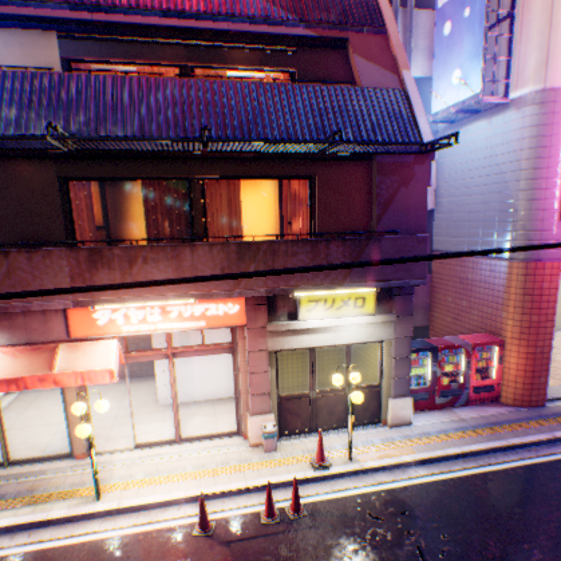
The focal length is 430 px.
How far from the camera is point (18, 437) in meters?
12.1

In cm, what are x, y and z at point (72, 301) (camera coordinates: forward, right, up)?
(894, -424, -49)

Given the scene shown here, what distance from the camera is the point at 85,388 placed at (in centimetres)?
1069

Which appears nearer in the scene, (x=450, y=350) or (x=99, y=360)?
(x=99, y=360)

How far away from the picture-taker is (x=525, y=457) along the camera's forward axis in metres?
10.3

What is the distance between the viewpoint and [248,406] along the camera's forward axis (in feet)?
37.0

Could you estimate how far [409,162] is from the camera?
33.2 feet

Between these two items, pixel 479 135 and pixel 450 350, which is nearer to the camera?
pixel 450 350

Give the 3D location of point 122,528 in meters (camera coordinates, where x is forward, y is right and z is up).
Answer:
(8.41, -3.22, -5.08)

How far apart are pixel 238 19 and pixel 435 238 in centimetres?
1006

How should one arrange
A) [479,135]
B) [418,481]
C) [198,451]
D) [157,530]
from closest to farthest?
[157,530]
[418,481]
[198,451]
[479,135]

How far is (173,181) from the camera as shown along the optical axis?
10.7 meters

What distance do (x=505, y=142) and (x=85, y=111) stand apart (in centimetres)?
1115

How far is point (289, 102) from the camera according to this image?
1005 cm

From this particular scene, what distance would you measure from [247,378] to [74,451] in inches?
188

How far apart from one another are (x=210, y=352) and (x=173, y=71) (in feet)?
24.7

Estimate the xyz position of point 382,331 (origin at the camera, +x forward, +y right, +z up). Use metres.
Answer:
(11.36, 2.76, -1.42)

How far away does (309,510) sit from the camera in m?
8.67

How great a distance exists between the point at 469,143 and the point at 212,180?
8998mm

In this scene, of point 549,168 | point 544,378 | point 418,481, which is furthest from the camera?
point 544,378

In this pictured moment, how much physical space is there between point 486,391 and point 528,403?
1.23 meters

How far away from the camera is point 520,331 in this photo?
41.1 ft

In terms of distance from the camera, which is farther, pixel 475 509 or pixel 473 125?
pixel 473 125
